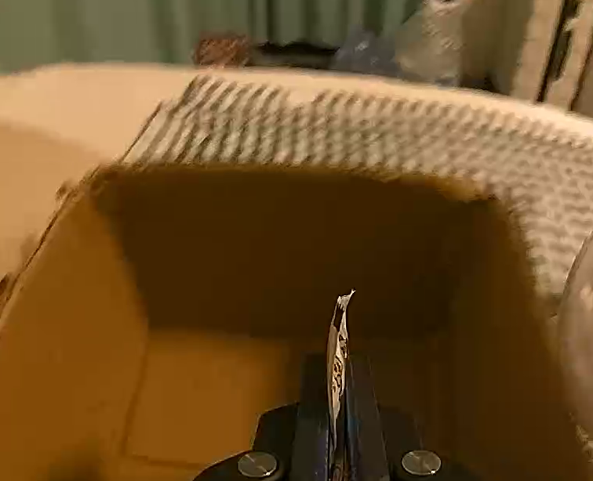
Find the distance between the surface at column 68, row 198 and the camera.
[a] 50 mm [b] 82 mm [c] 134 mm [d] 219 mm
Answer: [d] 219 mm
What's the distance from my viewpoint to the surface at column 301, row 250?
[a] 411 mm [b] 250 mm
Answer: [b] 250 mm
Tell me the distance from the viewpoint to the surface at column 580, row 76.
[a] 936 mm [b] 1535 mm
Answer: [b] 1535 mm
How far does the surface at column 347, row 267 lie from the point of view of this shot?
[a] 386 mm [b] 256 mm
Answer: [b] 256 mm
Tell me how far into the scene the surface at column 498, row 270 sits, measured from the camera.
[a] 212 mm [b] 424 mm
Answer: [a] 212 mm
If you measured from the camera, would the surface at column 435, row 363 or the surface at column 188, row 208 be closer?
[a] the surface at column 435, row 363 [b] the surface at column 188, row 208
Answer: [b] the surface at column 188, row 208
